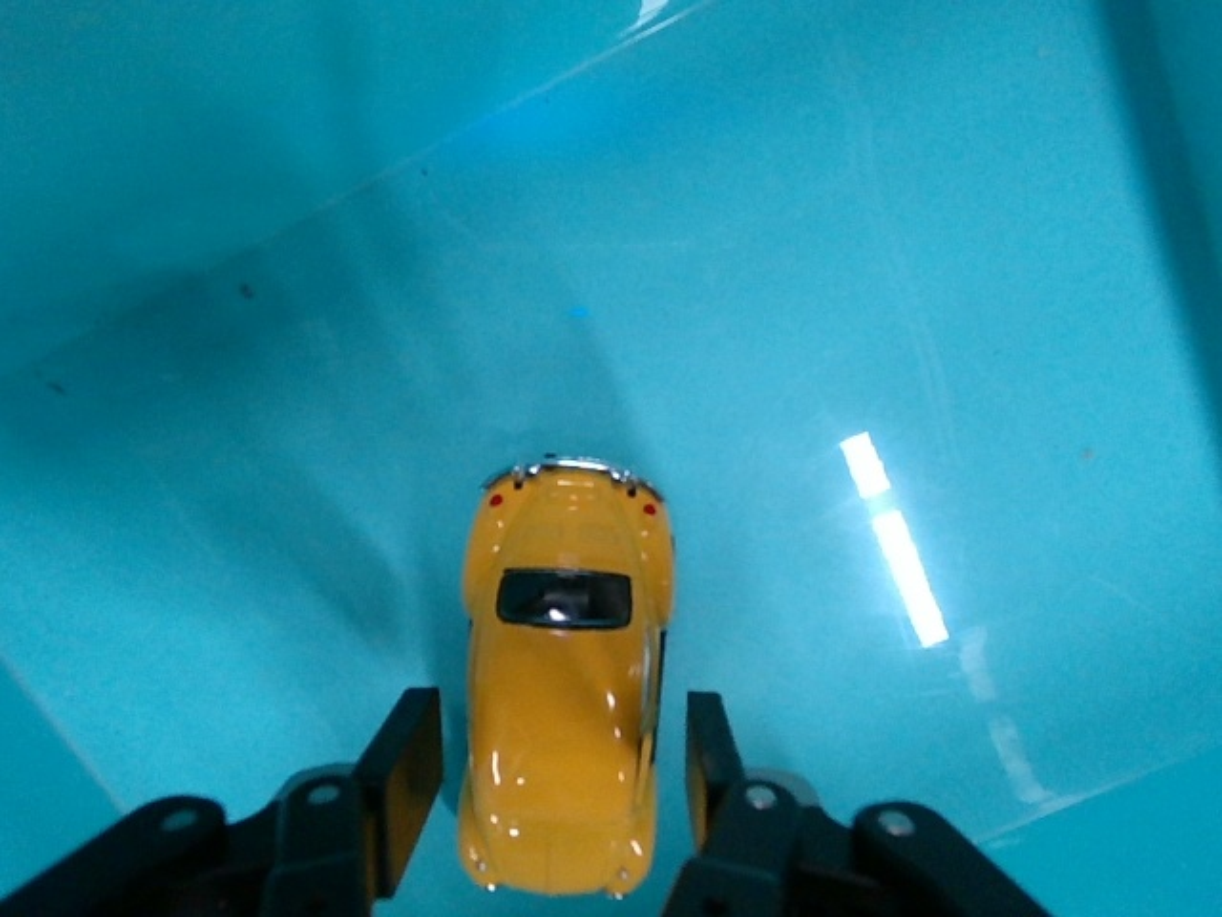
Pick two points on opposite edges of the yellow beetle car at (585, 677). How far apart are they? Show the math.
Physical span ≈ 3.9 cm
Edges: (467, 668), (660, 683)
Span in the image = √((660 − 467)² + (683 − 668)²) = 194 px
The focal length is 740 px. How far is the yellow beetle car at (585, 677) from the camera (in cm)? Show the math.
Distance = focal length × physical span ÷ span in the image = 740 × 3.9 ÷ 194 = 14.9 cm
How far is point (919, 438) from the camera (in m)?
0.172
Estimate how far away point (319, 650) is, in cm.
18.1
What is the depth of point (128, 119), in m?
0.104
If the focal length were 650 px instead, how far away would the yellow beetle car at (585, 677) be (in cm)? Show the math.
Distance = focal length × physical span ÷ span in the image = 650 × 3.9 ÷ 194 = 13.1 cm
